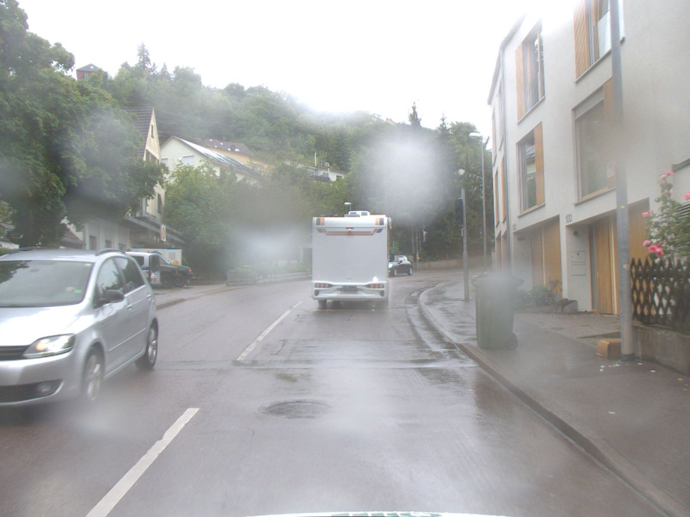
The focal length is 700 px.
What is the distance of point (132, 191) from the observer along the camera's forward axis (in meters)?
18.3

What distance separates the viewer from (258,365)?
390 inches

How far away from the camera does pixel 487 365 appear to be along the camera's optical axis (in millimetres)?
9651

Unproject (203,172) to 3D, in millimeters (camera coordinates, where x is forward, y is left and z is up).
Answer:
(68121, 13831, 7990)

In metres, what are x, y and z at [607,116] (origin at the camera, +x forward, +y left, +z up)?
(15.62, -5.93, 3.04)

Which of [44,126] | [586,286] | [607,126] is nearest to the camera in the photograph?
[44,126]

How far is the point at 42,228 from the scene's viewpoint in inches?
800

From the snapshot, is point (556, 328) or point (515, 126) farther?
point (515, 126)

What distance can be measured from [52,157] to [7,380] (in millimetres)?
8034

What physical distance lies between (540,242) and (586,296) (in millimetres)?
4275

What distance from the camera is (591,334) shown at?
12057 mm

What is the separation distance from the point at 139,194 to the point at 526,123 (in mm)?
12081

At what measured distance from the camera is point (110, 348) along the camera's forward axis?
24.7ft

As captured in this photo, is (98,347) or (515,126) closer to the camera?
(98,347)

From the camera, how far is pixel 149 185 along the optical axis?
62.6 feet

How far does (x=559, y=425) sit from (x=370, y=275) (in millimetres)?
13617

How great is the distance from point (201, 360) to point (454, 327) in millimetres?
6189

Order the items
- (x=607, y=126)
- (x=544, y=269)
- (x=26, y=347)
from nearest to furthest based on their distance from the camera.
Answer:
(x=26, y=347)
(x=607, y=126)
(x=544, y=269)

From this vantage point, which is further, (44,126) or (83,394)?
(44,126)

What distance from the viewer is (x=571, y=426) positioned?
6.22 metres

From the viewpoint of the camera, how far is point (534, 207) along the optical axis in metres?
21.2

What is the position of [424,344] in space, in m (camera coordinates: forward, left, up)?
(11.88, -1.36, -1.39)

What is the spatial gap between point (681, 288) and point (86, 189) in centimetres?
1463
